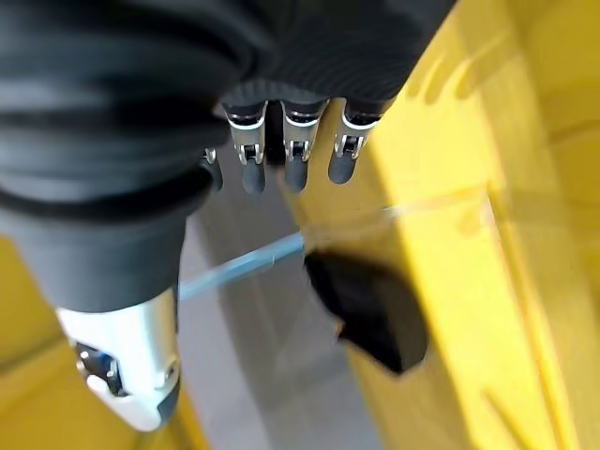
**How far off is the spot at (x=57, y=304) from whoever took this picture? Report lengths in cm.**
6.5 cm

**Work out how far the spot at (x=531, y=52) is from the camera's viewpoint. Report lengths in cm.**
20.5 cm

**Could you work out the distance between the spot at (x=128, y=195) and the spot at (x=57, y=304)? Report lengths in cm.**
3.2 cm

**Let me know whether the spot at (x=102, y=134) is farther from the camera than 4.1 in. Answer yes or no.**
no

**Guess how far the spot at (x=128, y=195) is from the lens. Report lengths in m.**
0.055 m

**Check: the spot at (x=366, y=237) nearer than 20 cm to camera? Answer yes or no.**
no

